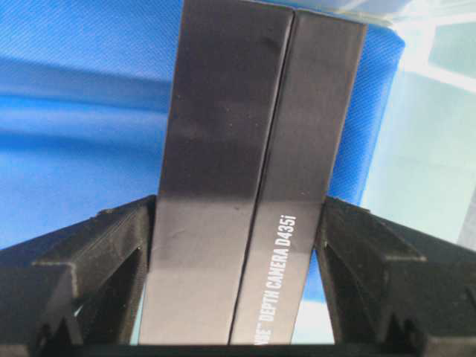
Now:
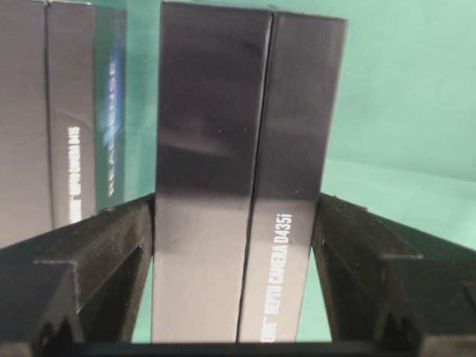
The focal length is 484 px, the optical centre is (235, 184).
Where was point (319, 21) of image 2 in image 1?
moved
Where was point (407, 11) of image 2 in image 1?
out of view
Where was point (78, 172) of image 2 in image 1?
out of view
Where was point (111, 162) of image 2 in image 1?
out of view
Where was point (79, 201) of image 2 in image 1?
out of view
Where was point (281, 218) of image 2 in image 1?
moved
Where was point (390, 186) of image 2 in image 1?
out of view
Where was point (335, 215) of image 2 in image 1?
on the gripper
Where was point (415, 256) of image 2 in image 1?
on the gripper
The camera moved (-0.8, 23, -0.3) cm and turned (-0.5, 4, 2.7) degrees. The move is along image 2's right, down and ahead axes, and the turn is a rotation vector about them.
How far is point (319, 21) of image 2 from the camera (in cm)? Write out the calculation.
Same point in image 1: it moved, so can't triangulate
Estimated depth ≈ 13.0 cm
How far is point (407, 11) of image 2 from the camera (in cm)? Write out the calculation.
Same point in image 1: out of view, so can't triangulate
Estimated depth ≈ 32.4 cm
